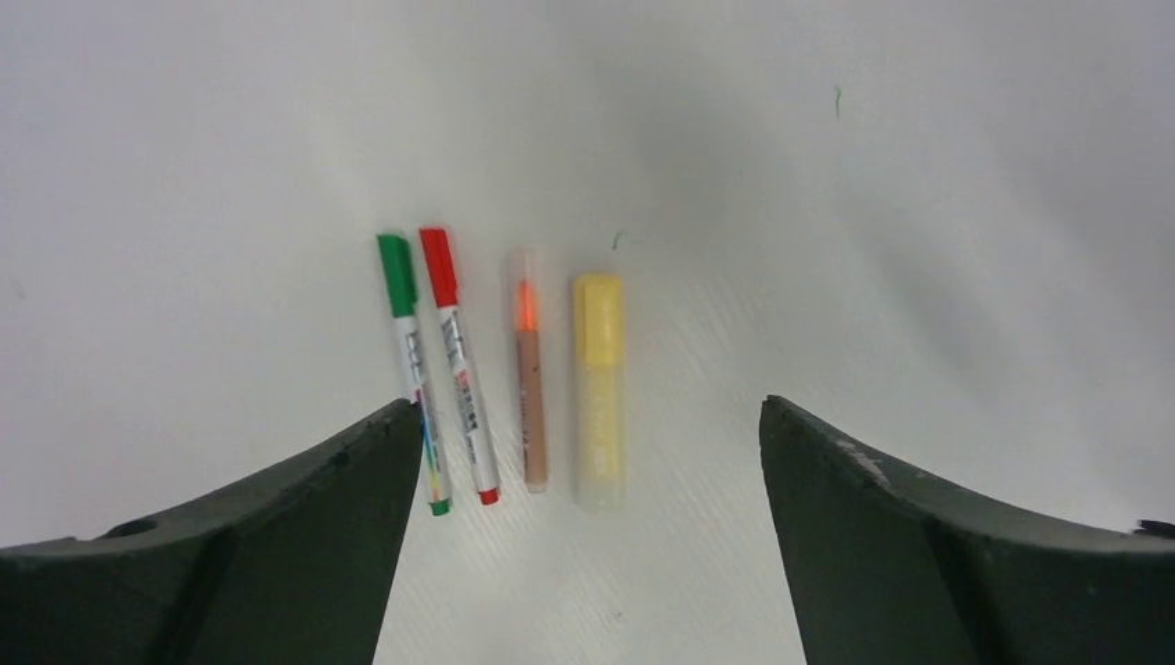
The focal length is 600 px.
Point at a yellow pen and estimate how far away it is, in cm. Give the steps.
Pixel: (597, 424)
Edges: (597, 273), (602, 506)
Apparent span = √((602 − 597)² + (506 − 273)²) = 233 px
True span ≈ 11.8 cm
Depth = focal length × true span / apparent span = 600 × 11.8 / 233 = 30.4 cm
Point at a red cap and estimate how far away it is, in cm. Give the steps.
Pixel: (438, 265)
Edges: (432, 228), (450, 305)
Apparent span = √((450 − 432)² + (305 − 228)²) = 79 px
True span ≈ 3.8 cm
Depth = focal length × true span / apparent span = 600 × 3.8 / 79 = 28.9 cm
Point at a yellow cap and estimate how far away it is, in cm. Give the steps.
Pixel: (597, 316)
Edges: (598, 275), (598, 366)
Apparent span = 366 − 275 = 91 px
True span ≈ 4.5 cm
Depth = focal length × true span / apparent span = 600 × 4.5 / 91 = 29.7 cm
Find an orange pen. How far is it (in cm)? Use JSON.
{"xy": [529, 394], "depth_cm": 29.5}
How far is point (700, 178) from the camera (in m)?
0.305
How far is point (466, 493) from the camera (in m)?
0.301
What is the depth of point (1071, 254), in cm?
31.3
